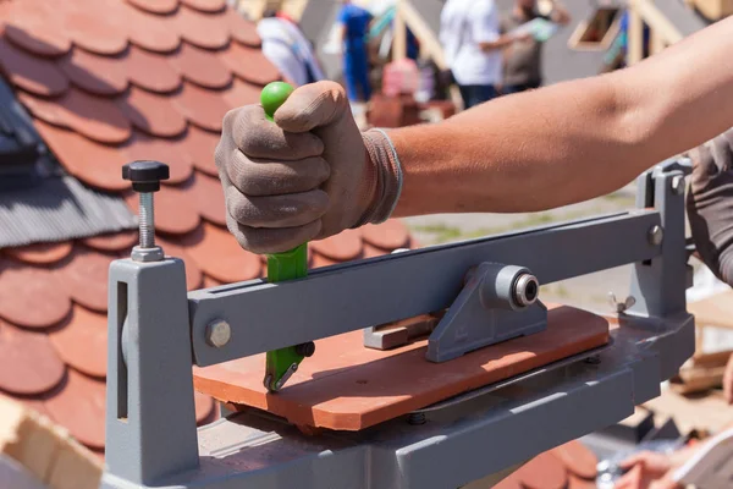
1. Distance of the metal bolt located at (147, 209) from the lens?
About 97.1cm
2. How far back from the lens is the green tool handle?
About 104.4cm
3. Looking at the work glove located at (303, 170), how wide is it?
About 10.1cm
